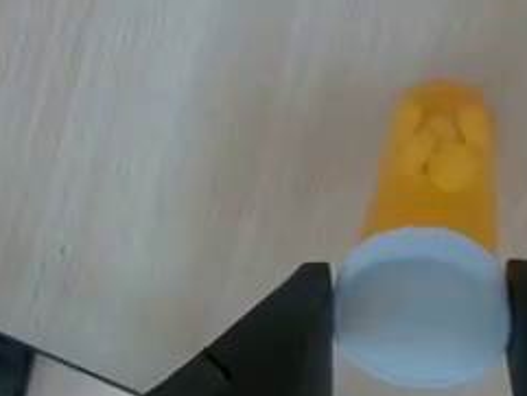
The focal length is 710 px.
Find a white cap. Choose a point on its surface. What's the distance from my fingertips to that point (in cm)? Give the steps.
Where the fingertips would meet: pixel (416, 297), depth ≈ 11.0 cm
White cap: pixel (423, 289), depth ≈ 9.7 cm
Ahead = object depth − fingertip depth = 9.7 − 11.0 = -1.3 cm
Right of the fingertips ≈ 0.0 cm
Down from the fingertips ≈ -0.3 cm
Straight-line distance = √(ahead² + right² + down²) = √((-1.3)² + 0.0² + (-0.3)²) = 1.3 cm
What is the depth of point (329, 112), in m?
0.160
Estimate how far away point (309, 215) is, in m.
0.166
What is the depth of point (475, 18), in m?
0.150
